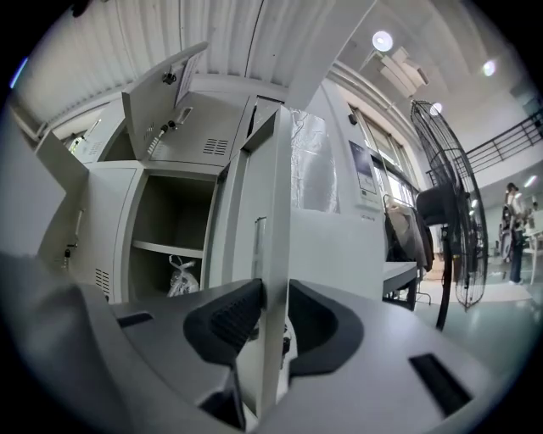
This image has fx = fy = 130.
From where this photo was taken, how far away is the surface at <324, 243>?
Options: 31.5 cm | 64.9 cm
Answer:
31.5 cm
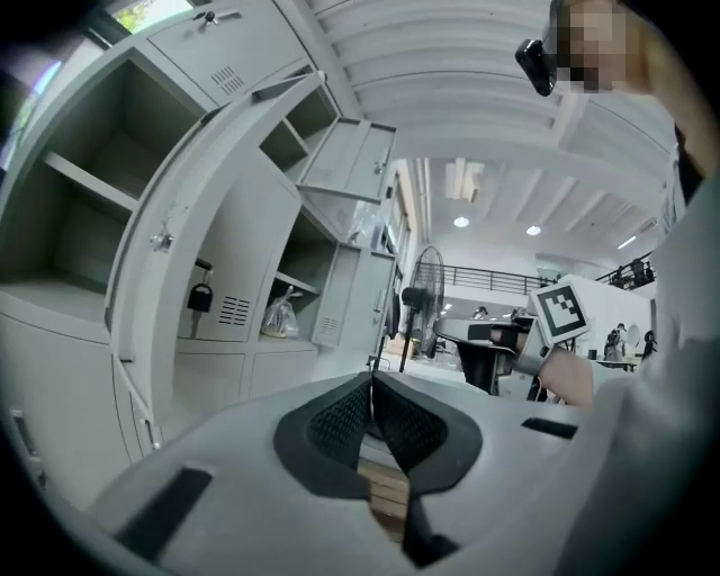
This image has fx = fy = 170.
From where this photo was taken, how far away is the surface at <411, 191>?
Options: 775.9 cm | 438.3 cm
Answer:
438.3 cm
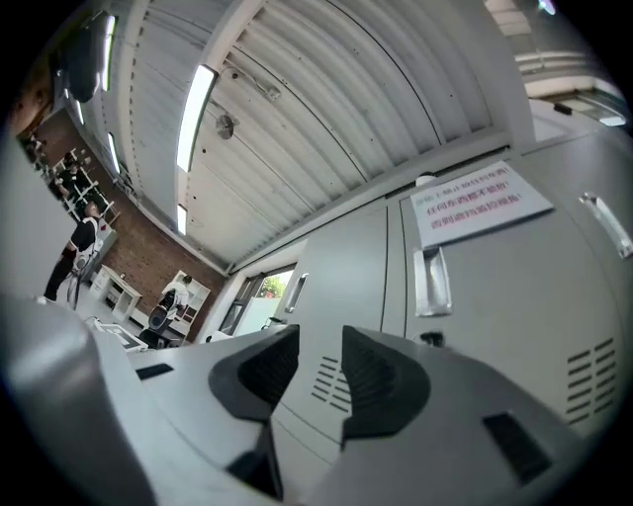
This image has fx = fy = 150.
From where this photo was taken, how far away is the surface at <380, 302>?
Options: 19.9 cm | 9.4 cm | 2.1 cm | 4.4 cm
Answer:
19.9 cm
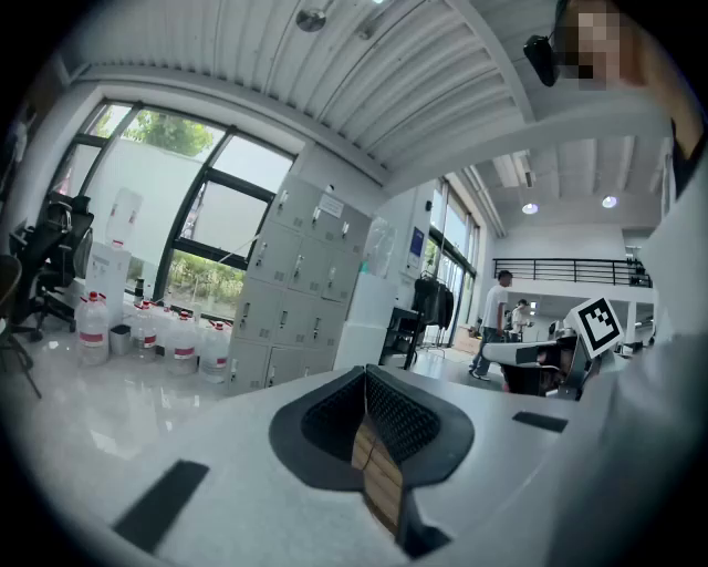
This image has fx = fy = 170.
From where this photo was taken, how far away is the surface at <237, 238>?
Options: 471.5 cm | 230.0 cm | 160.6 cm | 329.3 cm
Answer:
160.6 cm
